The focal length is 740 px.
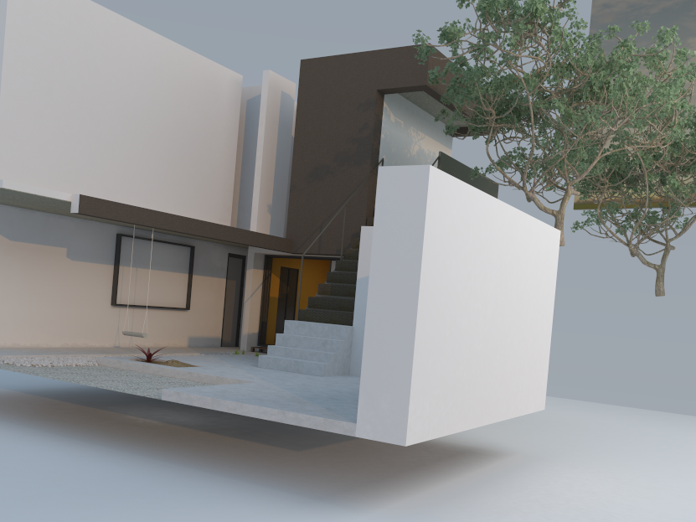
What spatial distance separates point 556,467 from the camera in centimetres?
909

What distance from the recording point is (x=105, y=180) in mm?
12889

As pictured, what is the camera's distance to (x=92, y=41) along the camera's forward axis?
12.6m

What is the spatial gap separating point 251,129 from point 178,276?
4034 millimetres

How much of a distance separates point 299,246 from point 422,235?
8236 millimetres

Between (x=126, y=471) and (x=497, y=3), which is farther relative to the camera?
(x=497, y=3)

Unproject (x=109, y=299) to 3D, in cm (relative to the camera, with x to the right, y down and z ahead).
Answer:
(-425, 68, 1300)

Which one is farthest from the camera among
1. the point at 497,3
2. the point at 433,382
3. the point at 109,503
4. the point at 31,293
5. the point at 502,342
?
the point at 31,293

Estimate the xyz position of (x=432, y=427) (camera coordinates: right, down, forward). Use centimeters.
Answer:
(76, 150, 658)

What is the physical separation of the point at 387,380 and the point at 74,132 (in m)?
8.37

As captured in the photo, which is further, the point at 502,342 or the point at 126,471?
the point at 502,342

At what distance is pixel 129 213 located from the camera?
425 inches

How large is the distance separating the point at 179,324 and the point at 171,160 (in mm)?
3200

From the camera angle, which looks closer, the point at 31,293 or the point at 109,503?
the point at 109,503

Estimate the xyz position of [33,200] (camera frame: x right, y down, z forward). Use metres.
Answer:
(-4.40, -0.84, 10.28)

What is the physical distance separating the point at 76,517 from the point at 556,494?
15.7 feet

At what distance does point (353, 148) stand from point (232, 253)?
149 inches

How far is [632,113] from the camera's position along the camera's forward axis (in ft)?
35.6

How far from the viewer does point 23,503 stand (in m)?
5.63

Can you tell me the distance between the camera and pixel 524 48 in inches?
458

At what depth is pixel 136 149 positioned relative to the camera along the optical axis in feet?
44.3

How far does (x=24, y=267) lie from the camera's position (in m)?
11.5

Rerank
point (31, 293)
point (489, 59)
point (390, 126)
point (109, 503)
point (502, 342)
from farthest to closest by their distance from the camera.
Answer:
point (390, 126) → point (489, 59) → point (31, 293) → point (502, 342) → point (109, 503)
